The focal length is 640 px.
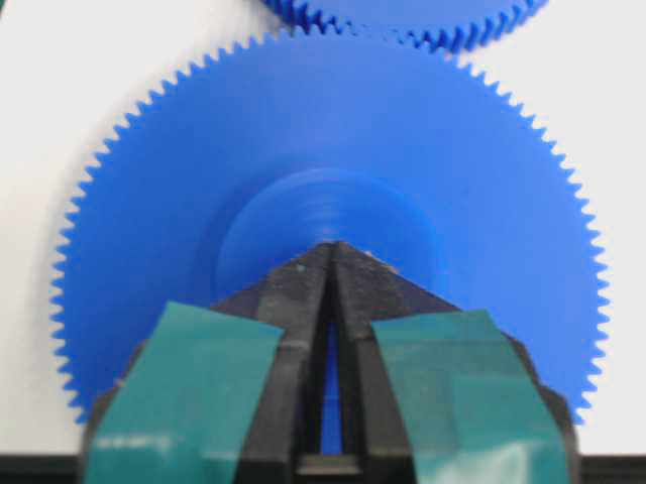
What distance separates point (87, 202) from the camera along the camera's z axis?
0.524ft

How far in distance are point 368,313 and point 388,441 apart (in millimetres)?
37

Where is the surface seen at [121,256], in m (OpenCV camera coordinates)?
(-0.047, 0.005, 0.160)

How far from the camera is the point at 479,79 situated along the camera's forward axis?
0.162m

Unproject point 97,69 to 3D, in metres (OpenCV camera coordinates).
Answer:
(-0.054, -0.043, 0.163)

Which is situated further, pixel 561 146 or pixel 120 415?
pixel 561 146

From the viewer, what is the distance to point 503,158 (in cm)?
16.1

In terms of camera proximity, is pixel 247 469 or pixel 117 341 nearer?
pixel 247 469

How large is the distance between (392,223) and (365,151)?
19 millimetres

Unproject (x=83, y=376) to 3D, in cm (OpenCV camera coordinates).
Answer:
(-5.6, 3.4, 15.8)

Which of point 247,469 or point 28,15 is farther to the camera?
point 28,15

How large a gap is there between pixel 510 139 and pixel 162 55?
9.1cm

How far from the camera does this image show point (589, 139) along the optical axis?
0.162m

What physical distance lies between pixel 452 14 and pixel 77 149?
0.102 m

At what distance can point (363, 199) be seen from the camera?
161 millimetres

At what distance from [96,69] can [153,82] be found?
0.59 inches

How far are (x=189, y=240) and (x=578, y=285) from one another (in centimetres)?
9.7

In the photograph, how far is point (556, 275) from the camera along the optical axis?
0.520ft

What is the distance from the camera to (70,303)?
0.520 ft

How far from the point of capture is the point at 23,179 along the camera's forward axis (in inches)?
6.28

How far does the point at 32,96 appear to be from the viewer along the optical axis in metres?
0.162
